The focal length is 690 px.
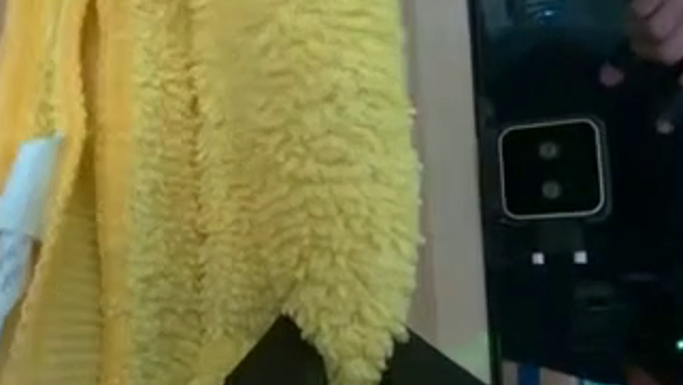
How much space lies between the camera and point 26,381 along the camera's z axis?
0.335 ft

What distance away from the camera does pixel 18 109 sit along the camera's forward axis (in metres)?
0.11

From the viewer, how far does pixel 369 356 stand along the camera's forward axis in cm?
8.4

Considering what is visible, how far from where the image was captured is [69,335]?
108mm

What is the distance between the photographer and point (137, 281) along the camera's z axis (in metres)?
0.11

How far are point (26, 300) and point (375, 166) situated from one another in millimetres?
58

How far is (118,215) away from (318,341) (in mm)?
46

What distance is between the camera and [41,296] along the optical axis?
10.6cm

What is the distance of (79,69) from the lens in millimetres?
115

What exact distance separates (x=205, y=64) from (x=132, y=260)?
0.04 m

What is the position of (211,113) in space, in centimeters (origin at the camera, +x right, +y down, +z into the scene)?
(-2.2, -1.3, 11.5)

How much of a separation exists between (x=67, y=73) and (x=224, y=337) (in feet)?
0.17

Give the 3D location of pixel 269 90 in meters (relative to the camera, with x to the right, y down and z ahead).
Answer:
(-0.012, -0.016, 0.109)

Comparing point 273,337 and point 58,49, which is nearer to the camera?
point 273,337

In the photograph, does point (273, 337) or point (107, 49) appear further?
point (107, 49)

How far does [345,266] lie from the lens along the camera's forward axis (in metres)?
0.10

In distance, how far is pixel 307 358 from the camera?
0.08m

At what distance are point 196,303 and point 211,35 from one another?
0.148 feet

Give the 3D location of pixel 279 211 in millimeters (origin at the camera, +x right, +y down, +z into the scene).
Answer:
(-10, 3, 104)
